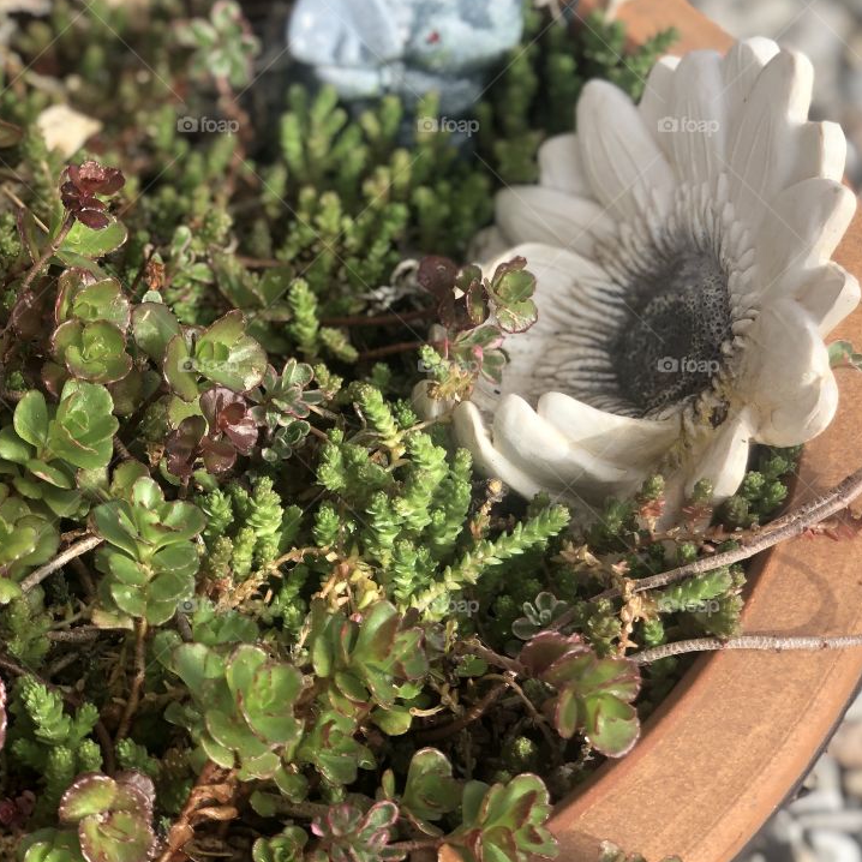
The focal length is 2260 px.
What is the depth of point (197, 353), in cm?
44.3
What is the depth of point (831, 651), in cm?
45.6
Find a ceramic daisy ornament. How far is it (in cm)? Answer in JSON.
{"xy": [671, 283], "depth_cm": 48.9}
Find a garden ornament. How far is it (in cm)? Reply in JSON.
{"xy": [418, 11], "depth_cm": 55.5}
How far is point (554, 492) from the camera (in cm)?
47.5
